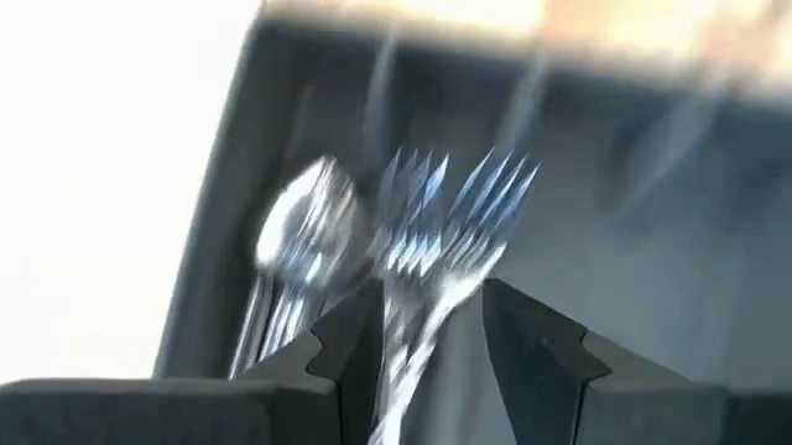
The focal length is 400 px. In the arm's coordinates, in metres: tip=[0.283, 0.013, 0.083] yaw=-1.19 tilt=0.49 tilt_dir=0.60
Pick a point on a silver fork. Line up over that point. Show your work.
Silver fork: at (441, 252)
Going straight down, the gripper lands at: (441, 288)
Error right in the image: about 0.000 m
Error up in the image: about 0.017 m
Image right, in the arm's axes = (cos(yaw), sin(yaw)) = (cos(-1.19), sin(-1.19)) = (0.372, -0.928)
Image up, in the arm's axes = (-sin(yaw), cos(yaw)) = (0.928, 0.372)
Move = error right * image right + error up * image up = 0.000 * (0.372, -0.928) + 0.017 * (0.928, 0.372) = (0.016, 0.006) m
New position = tip + move = (0.283, 0.013) + (0.016, 0.006) = (0.299, 0.019) m
Distance to move = sqrt(0.016^2 + 0.006^2) = 0.017 m
Lined up already (within 0.02 m)? 0.017 < 0.02, so yes
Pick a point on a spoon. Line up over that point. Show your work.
Spoon: at (314, 234)
Going straight down, the gripper lands at: (441, 288)
Error right in the image: about -0.059 m
Error up in the image: about 0.026 m
Image right, in the arm's axes = (cos(yaw), sin(yaw)) = (cos(-1.19), sin(-1.19)) = (0.372, -0.928)
Image up, in the arm's axes = (-sin(yaw), cos(yaw)) = (0.928, 0.372)
Move = error right * image right + error up * image up = -0.059 * (0.372, -0.928) + 0.026 * (0.928, 0.372) = (0.002, 0.064) m
New position = tip + move = (0.283, 0.013) + (0.002, 0.064) = (0.285, 0.077) m
Distance to move = sqrt(0.002^2 + 0.064^2) = 0.064 m
Lined up already (within 0.02 m)? 0.064 >= 0.02, so no
